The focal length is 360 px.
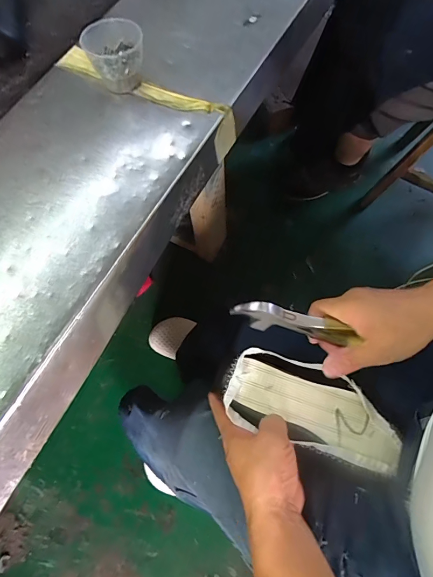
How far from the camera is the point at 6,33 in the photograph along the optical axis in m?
0.482

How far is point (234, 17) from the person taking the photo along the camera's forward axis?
18.18 inches

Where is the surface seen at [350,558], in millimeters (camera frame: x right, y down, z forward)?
(127, 256, 344)

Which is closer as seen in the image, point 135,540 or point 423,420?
point 423,420

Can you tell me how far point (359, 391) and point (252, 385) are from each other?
0.117 meters

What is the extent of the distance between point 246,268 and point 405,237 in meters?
0.502

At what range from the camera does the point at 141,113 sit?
406 mm

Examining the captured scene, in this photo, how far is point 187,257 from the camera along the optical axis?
106.5 centimetres

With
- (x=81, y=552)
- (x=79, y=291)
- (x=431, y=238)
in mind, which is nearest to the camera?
(x=79, y=291)

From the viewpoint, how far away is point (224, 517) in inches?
16.53

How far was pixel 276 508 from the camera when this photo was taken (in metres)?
0.313

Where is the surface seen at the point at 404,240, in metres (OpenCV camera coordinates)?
(0.579, -0.148, 1.122)

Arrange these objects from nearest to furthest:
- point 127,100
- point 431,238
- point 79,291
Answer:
point 79,291 → point 127,100 → point 431,238

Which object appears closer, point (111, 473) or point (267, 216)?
point (111, 473)

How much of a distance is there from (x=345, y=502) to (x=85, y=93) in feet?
1.756

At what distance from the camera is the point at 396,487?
383 mm

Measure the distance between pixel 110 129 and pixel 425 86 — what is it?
59.7cm

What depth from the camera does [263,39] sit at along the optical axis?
43.8 centimetres

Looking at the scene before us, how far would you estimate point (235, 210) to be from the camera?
1158 millimetres

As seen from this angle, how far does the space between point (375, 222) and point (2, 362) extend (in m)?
1.108

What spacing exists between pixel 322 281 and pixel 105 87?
821mm

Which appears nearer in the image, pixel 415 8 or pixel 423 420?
pixel 423 420

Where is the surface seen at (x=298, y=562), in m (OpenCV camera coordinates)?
(0.066, 0.221, 0.294)
